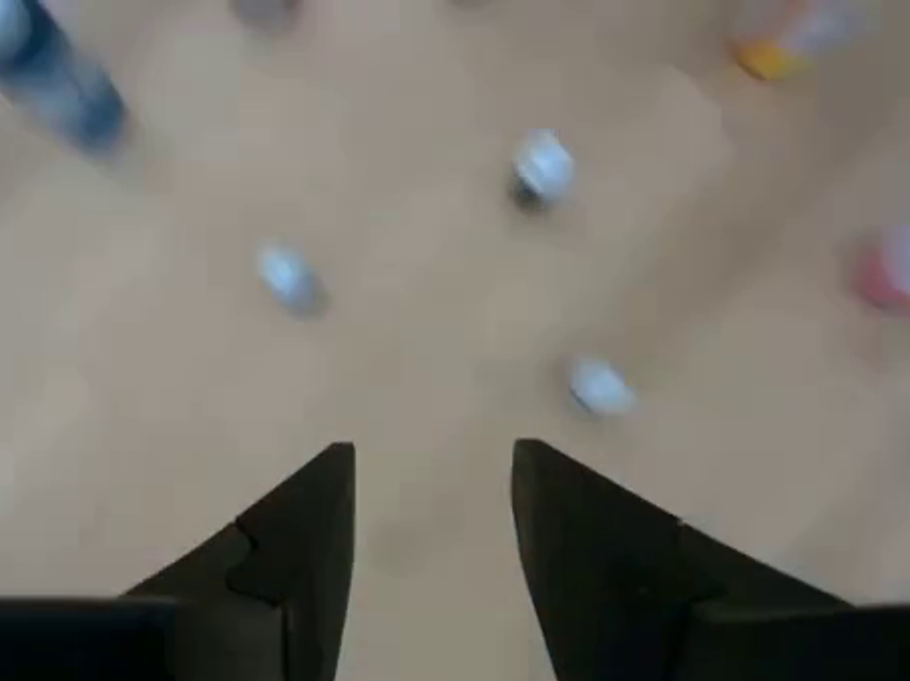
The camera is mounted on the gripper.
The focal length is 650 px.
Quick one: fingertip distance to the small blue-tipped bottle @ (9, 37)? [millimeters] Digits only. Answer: 227
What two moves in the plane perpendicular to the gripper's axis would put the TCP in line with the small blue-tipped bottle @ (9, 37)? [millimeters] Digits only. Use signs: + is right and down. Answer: [-139, -88]
